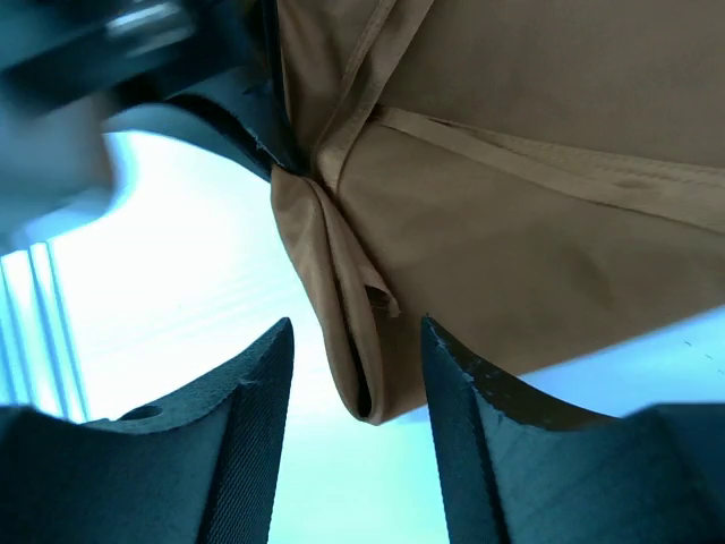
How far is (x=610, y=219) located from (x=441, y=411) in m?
0.11

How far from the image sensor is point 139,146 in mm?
249

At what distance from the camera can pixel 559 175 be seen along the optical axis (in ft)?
0.57

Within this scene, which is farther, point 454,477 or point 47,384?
point 47,384

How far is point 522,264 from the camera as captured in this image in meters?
0.18

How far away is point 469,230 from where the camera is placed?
0.610ft

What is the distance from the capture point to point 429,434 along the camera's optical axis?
19.5 centimetres

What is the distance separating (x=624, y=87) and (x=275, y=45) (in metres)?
0.14

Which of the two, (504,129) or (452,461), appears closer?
(452,461)

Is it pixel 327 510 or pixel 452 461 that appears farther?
pixel 327 510

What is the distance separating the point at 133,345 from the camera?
0.26m

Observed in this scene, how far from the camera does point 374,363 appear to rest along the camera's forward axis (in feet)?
0.57

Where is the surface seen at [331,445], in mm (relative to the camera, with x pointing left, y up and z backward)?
(14, -84, -214)

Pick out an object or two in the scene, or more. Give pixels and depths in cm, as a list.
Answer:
- napkin (509, 226): 18.1 cm

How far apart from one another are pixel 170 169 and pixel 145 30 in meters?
0.17

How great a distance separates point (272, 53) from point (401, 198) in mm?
79

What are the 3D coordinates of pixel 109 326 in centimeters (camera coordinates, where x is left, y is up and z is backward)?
(15.0, -3.2, -26.2)

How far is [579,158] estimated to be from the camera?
0.17m
